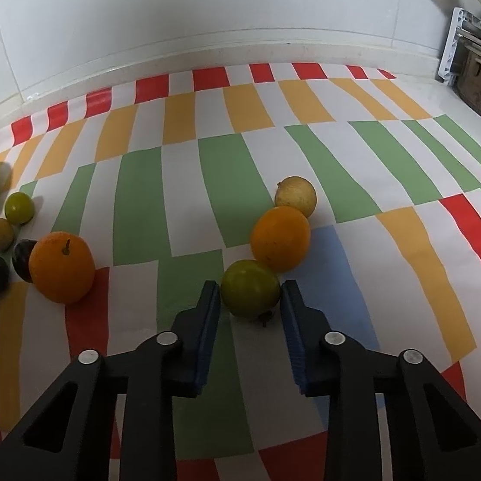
<question>Say which is nearer to the lens: the green fruit located at (249, 288) or the yellow fruit located at (294, 191). Return JSON.</question>
<answer>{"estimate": "green fruit"}</answer>
<question>For a two-finger grasp, how wide is the green fruit located at (249, 288) in inches? No need to be exact. Return JSON.</question>
<answer>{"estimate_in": 1}</answer>
<question>Based on this photo, what's the distance between the striped cloth located at (429, 253) and the yellow fruit located at (294, 191) in inches? No need to be exact. Return JSON.</question>
<answer>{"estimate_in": 4}</answer>
